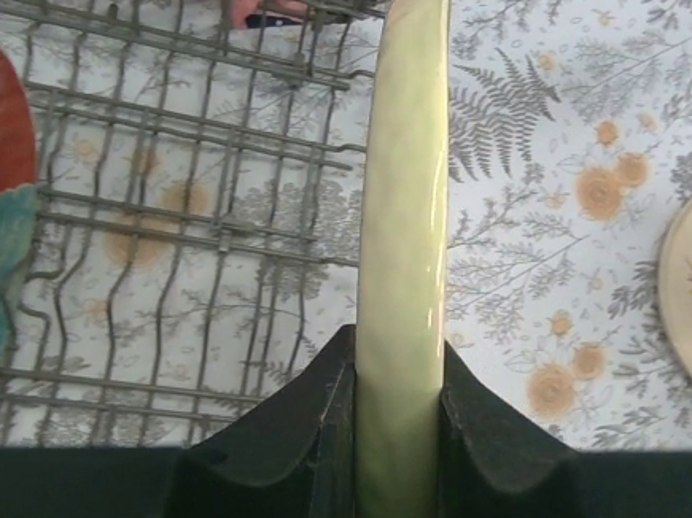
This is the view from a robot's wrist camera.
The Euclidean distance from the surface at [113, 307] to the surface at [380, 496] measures 35.4 centimeters.
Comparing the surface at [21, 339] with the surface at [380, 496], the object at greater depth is the surface at [21, 339].
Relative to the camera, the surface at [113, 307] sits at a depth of 42.3 centimeters.
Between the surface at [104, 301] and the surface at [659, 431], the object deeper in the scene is the surface at [659, 431].
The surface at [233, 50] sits 45.6 centimeters from the camera.
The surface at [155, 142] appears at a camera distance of 44.2 centimeters.
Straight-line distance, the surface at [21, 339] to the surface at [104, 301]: 5.4 centimeters.
